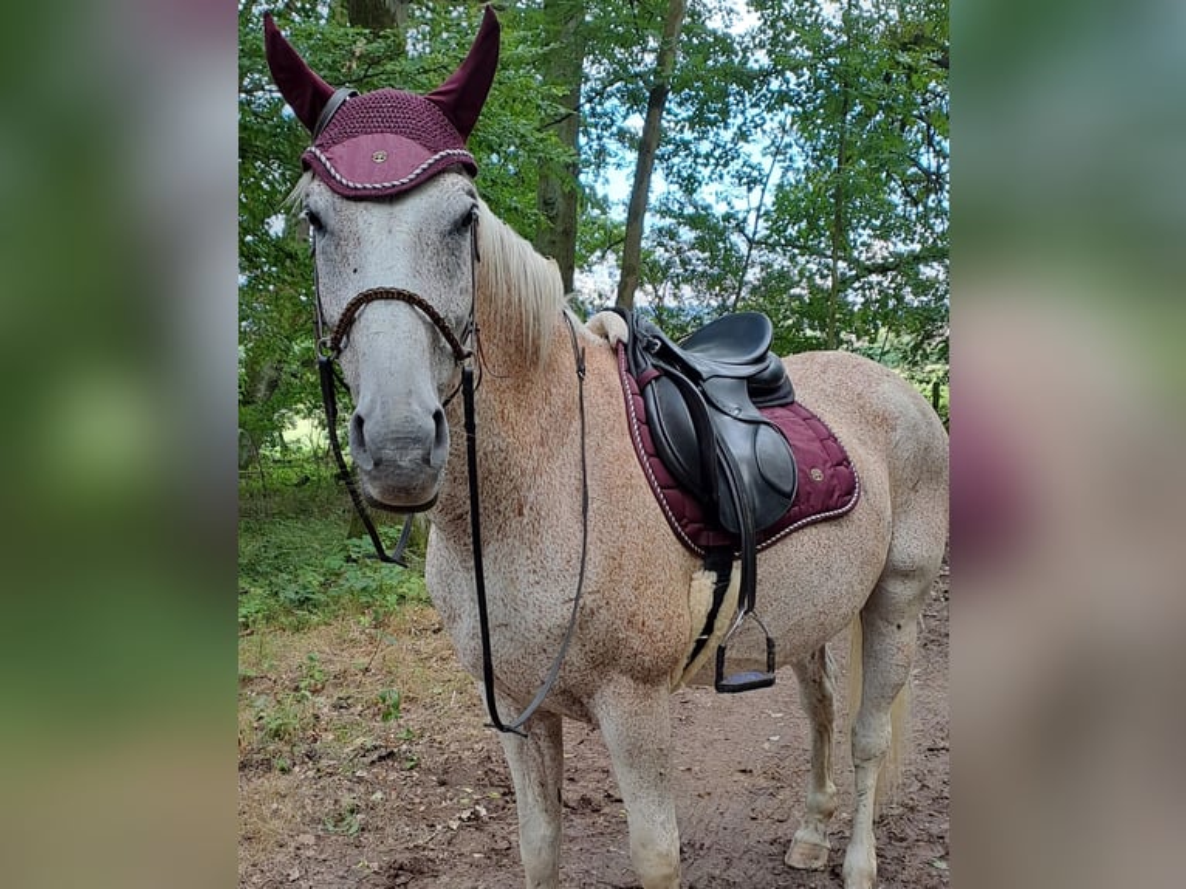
Set the gripper width for the stirrup at <747, 676>: how wide is it in meters? Answer: 0.10 meters.
How far from the saddle at <722, 437> is the saddle pad at <812, 465> in meters? Answer: 0.24 meters.
